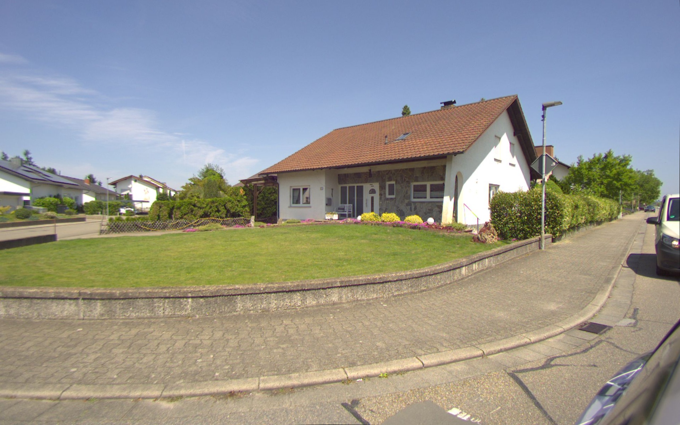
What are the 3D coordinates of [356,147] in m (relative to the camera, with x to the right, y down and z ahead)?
(1.28, -3.62, 21.69)

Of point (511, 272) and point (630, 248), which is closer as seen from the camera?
point (511, 272)

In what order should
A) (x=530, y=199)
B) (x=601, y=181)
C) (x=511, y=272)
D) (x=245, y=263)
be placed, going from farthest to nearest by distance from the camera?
(x=601, y=181) → (x=530, y=199) → (x=245, y=263) → (x=511, y=272)

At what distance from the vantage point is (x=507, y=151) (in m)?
21.6

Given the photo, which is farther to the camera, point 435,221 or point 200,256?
point 435,221

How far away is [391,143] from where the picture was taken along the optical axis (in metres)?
19.7

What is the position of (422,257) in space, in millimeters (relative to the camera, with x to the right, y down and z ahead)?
(2415, 1315, 9757)

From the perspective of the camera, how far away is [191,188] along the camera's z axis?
1685 inches

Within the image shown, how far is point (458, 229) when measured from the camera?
1485 cm

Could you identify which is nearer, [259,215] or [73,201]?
[259,215]

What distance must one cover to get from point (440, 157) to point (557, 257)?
874 cm

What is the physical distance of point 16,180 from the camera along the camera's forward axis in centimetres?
4242

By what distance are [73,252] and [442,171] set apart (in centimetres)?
1546

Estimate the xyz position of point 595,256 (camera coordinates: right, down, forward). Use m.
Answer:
(7.57, 1.35, 10.22)

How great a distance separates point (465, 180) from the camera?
1693 centimetres

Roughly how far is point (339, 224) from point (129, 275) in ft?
35.7

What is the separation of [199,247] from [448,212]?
10391 mm

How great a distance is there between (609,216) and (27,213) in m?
51.6

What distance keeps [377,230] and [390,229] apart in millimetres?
575

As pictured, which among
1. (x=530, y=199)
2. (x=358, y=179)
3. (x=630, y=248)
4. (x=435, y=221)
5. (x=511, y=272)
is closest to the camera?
(x=511, y=272)

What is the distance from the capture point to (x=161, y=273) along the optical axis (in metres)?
7.52

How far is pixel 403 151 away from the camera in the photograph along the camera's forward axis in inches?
694

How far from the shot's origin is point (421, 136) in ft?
62.0
